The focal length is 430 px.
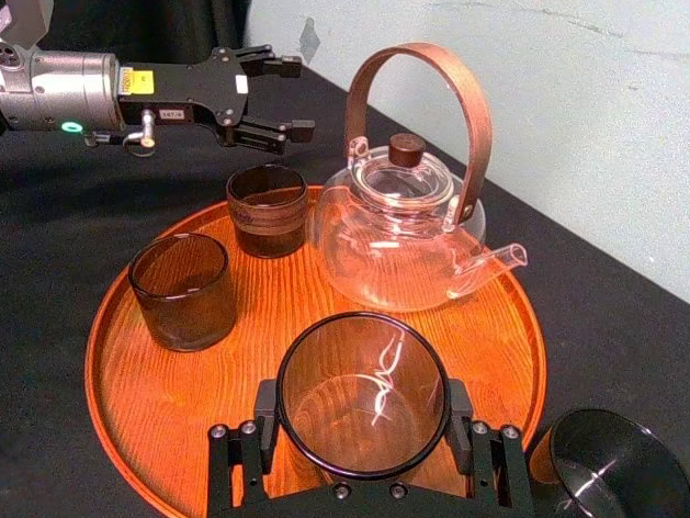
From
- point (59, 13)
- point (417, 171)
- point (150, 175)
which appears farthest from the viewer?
point (59, 13)

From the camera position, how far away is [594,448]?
246 mm

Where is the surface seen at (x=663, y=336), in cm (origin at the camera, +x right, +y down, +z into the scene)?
(25.6, 6.2, 34.3)

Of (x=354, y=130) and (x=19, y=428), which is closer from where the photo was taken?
(x=19, y=428)

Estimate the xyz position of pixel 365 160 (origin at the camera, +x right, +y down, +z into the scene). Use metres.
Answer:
(0.016, -0.077, 0.341)

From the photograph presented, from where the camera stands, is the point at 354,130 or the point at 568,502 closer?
the point at 568,502

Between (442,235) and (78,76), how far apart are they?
0.284 m

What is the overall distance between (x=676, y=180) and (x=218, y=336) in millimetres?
390

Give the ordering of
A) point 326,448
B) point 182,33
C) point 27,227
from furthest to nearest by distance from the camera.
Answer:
point 182,33 → point 27,227 → point 326,448

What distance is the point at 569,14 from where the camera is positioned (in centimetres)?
38.4

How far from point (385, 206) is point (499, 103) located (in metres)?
0.259

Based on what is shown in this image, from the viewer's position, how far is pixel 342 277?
0.333 meters

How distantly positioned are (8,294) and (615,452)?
0.447 metres

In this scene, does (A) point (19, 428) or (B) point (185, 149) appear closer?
(A) point (19, 428)

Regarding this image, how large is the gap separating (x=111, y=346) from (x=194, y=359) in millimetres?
63

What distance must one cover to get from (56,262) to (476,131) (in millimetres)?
363

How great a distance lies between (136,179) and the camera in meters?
0.487

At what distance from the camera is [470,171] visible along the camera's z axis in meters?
0.268

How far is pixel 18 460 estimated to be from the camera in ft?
0.825

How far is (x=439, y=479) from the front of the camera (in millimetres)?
249

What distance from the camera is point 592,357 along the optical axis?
324mm

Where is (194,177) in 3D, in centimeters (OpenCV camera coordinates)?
(-17.2, -9.4, 49.5)

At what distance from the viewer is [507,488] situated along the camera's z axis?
0.140m
